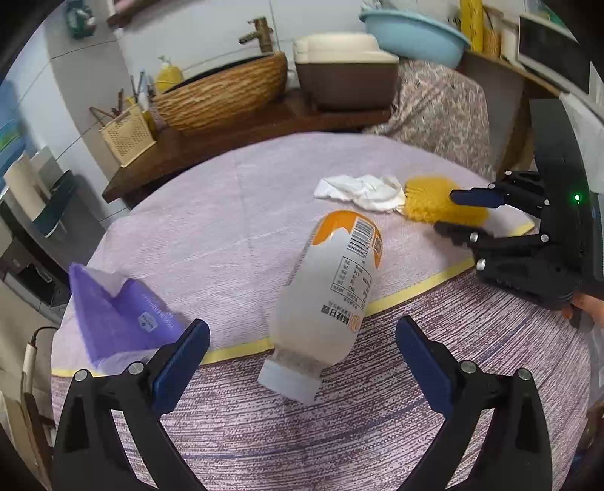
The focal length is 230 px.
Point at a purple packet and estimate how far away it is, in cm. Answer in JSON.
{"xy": [116, 313], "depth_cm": 16.0}
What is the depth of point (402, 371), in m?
0.153
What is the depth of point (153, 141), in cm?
55.5
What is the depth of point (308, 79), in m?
0.389
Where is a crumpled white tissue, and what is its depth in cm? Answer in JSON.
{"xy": [362, 190], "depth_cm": 23.5}
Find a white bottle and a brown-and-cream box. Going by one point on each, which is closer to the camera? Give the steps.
White bottle: pixel (332, 286), depth ≈ 14.0 cm
Brown-and-cream box: pixel (343, 71), depth ≈ 35.0 cm
Comparison: 14.0 < 35.0
Answer: white bottle
